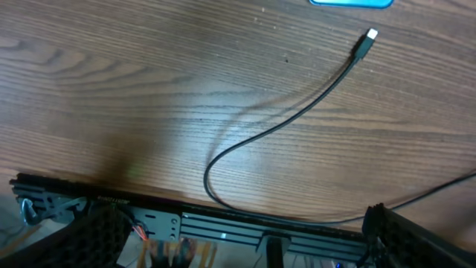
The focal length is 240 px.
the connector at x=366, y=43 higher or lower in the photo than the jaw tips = Higher.
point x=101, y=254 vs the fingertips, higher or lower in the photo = Lower.
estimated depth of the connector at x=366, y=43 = 0.232 m.
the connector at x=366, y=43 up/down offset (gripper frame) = 0.049 m up.
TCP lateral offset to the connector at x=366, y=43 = 0.124 m to the right.
